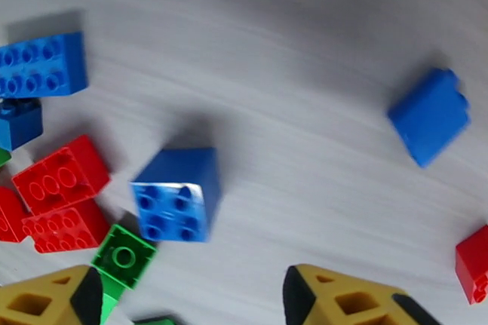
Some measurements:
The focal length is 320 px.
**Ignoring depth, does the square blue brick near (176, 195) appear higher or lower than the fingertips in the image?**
Higher.

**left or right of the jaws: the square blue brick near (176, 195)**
Left.

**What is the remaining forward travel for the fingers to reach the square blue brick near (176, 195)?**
4.4cm.

